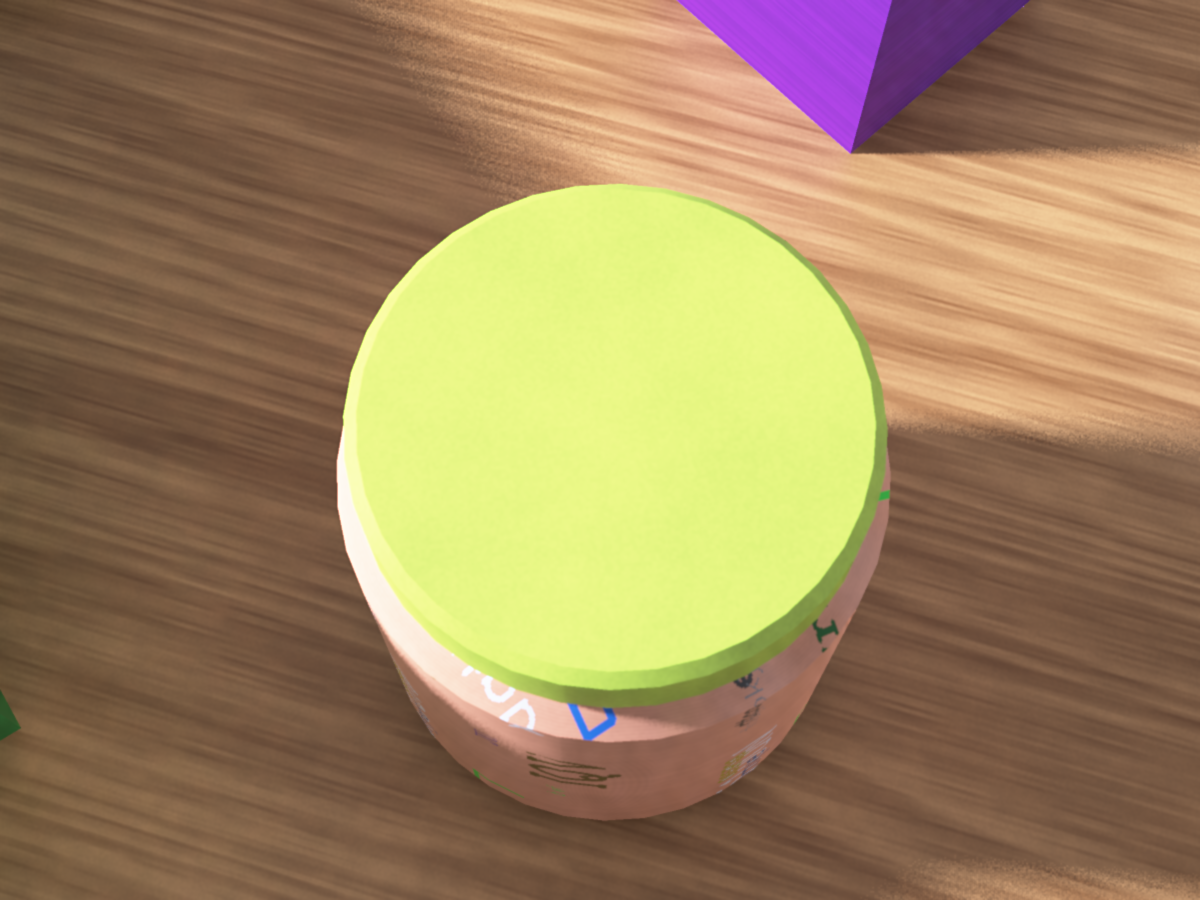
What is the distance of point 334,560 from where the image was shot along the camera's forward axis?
334 mm

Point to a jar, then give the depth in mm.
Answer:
(613, 493), 238 mm

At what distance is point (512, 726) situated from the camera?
0.248m

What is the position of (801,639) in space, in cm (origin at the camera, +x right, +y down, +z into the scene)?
(2.9, 2.7, 24.7)

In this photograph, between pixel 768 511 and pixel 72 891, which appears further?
pixel 72 891

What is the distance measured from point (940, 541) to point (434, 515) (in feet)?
0.440

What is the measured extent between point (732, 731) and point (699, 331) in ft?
0.199

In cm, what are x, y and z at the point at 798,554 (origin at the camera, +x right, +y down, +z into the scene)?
(2.7, 1.4, 23.4)

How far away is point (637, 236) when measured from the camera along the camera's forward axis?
25.2 centimetres

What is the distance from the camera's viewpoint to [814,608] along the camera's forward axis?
0.234 meters

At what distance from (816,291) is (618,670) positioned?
6.3 centimetres

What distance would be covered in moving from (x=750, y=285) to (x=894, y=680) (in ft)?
0.354

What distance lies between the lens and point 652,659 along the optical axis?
229mm

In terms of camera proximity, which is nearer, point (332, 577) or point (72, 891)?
point (72, 891)

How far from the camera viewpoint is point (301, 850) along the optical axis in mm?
314

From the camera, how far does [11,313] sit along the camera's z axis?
0.353 meters

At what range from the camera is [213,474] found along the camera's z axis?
1.117 ft
